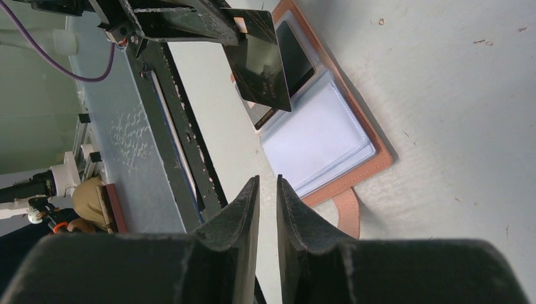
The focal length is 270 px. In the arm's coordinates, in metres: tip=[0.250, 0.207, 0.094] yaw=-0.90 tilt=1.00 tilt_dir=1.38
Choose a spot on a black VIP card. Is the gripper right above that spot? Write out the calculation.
Black VIP card: pixel (253, 57)
Where the gripper would land: (339, 161)
Gap right in the picture ≈ -0.051 m
Gap up in the picture ≈ 0.075 m
Picture right, in the arm's axes = (cos(yaw), sin(yaw)) = (cos(-0.90), sin(-0.90)) = (0.622, -0.783)
Picture up, in the arm's axes = (-sin(yaw), cos(yaw)) = (0.783, 0.622)
Move = gap right × picture right + gap up × picture up = -0.051 × (0.622, -0.783) + 0.075 × (0.783, 0.622) = (0.027, 0.087) m
Target = tip + move = (0.250, 0.207) + (0.027, 0.087) = (0.277, 0.294) m
Length of the move = √(0.027² + 0.087²) = 0.091 m
Lined up (within 0.02 m)? 0.091 ≥ 0.02, so no
